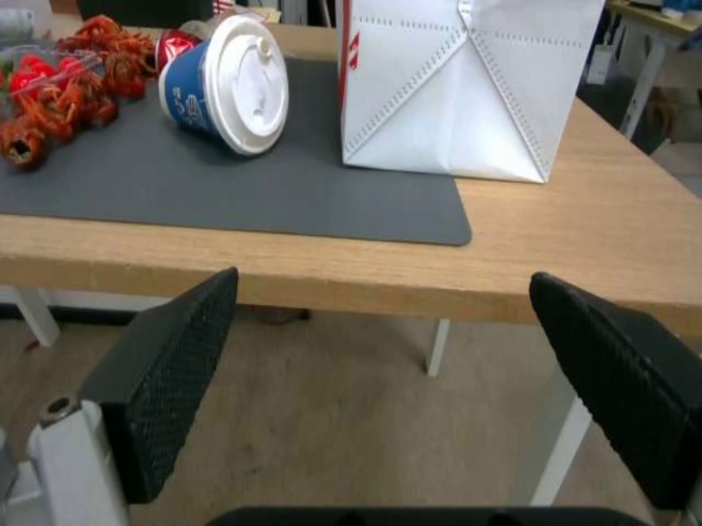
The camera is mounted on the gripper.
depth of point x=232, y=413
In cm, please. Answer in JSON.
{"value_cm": 110.2}
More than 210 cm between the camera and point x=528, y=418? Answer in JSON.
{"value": false}
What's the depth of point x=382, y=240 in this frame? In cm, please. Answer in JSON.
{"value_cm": 26.4}
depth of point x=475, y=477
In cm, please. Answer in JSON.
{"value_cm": 104.7}
